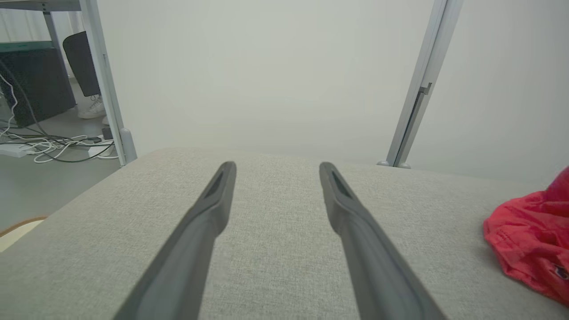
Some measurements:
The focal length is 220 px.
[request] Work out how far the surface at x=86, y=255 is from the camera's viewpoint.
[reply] 219 mm
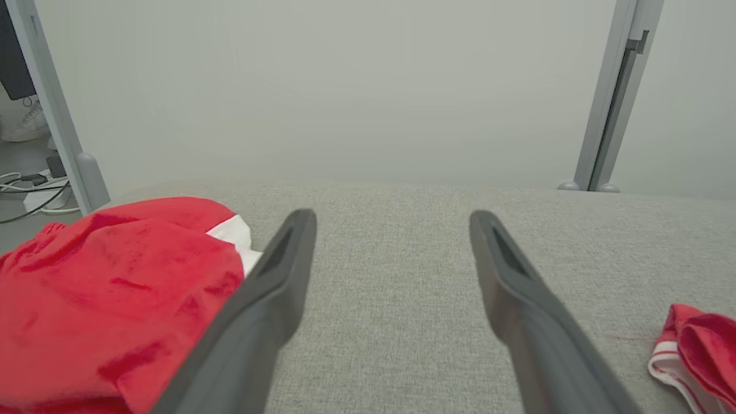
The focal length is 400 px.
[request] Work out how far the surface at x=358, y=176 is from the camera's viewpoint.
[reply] 755 mm
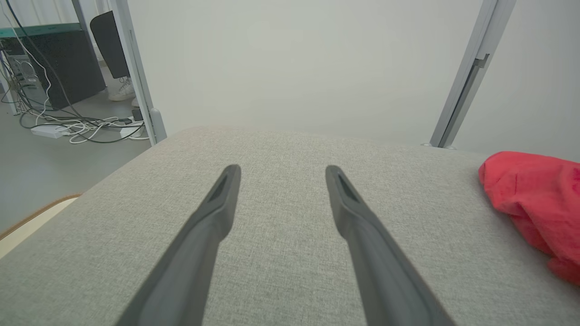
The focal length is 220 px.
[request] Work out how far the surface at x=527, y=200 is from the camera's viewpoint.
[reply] 200 mm
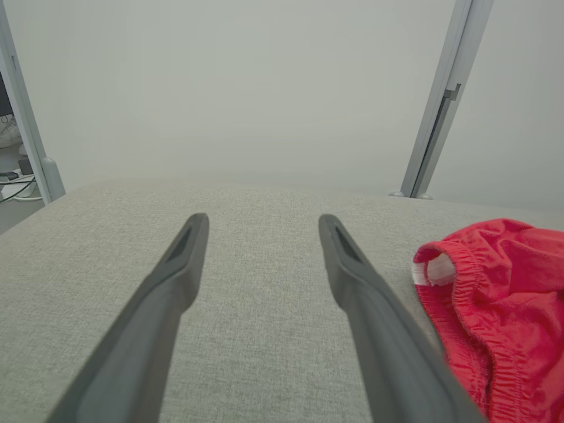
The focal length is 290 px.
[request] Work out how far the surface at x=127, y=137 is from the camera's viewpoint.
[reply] 718 mm
